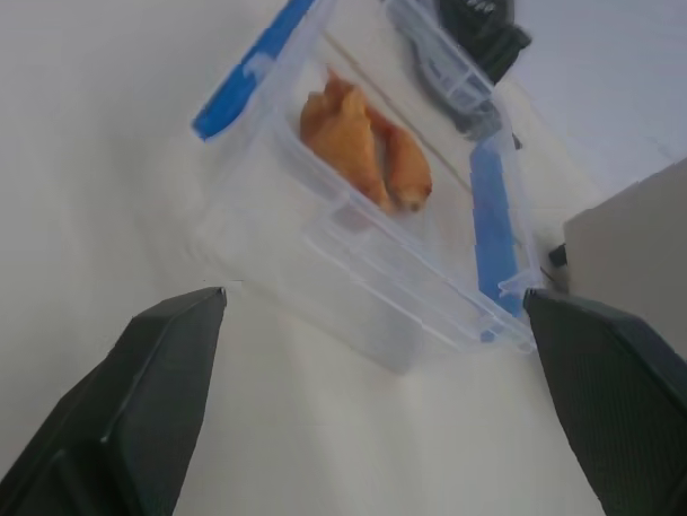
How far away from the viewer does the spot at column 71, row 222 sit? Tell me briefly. 12.7 centimeters or so.
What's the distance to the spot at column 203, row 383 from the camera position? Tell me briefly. 8.5 centimeters.
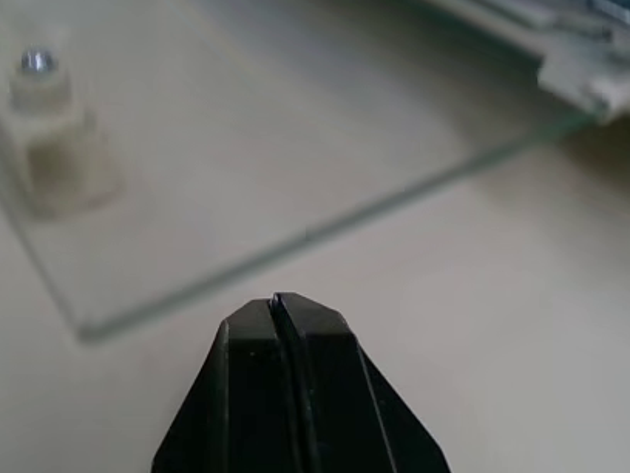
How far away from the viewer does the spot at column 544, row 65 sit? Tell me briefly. 15.2 centimeters or so.
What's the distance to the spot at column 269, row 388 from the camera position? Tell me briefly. 6.8 centimeters.
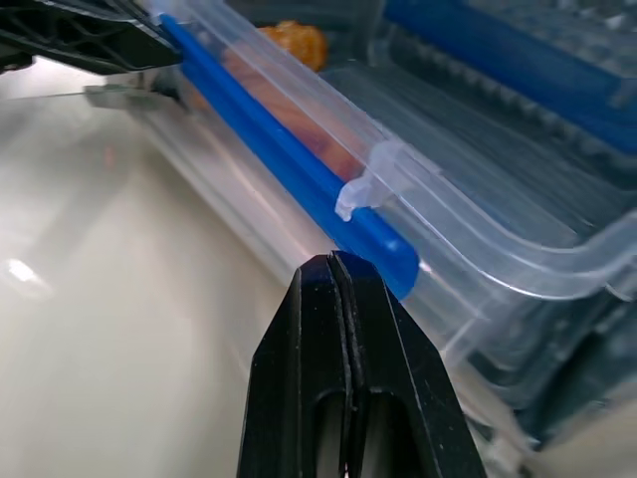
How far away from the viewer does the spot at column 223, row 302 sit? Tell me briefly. 17.7 centimeters or so.
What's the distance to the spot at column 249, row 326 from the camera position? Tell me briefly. 17.0 centimeters.
